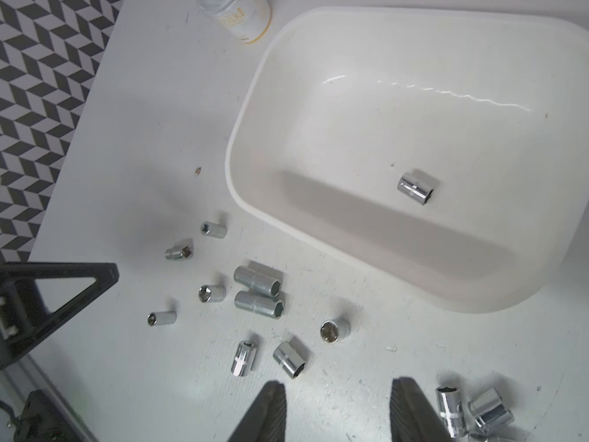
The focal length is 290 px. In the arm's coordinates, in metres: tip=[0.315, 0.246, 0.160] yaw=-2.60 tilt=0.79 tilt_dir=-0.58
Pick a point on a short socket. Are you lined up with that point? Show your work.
Short socket: pixel (246, 351)
Where the gripper would land, going straight down: (395, 334)
Error right in the picture ≈ -0.130 m
Error up in the picture ≈ -0.021 m
Picture right, in the arm's axes = (cos(yaw), sin(yaw)) = (cos(-2.60), sin(-2.60)) = (-0.857, -0.516)
Picture up, in the arm's axes = (-sin(yaw), cos(yaw)) = (0.516, -0.857)
Move = error right × picture right + error up × picture up = -0.130 × (-0.857, -0.516) + (-0.021) × (0.516, -0.857) = (0.101, 0.085) m
Target = tip + move = (0.315, 0.246) + (0.101, 0.085) = (0.416, 0.331) m
Length of the move = √(0.101² + 0.085²) = 0.132 m
Lined up (within 0.02 m)? 0.132 ≥ 0.02, so no
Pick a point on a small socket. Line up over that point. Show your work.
Small socket: pixel (214, 230)
Where the gripper would land, going straight down: (395, 334)
Error right in the picture ≈ -0.174 m
Error up in the picture ≈ 0.085 m
Picture right, in the arm's axes = (cos(yaw), sin(yaw)) = (cos(-2.60), sin(-2.60)) = (-0.857, -0.516)
Picture up, in the arm's axes = (-sin(yaw), cos(yaw)) = (0.516, -0.857)
Move = error right × picture right + error up × picture up = -0.174 × (-0.857, -0.516) + 0.085 × (0.516, -0.857) = (0.193, 0.017) m
Target = tip + move = (0.315, 0.246) + (0.193, 0.017) = (0.508, 0.263) m
Length of the move = √(0.193² + 0.017²) = 0.194 m
Already lined up (within 0.02 m)? 0.194 ≥ 0.02, so no
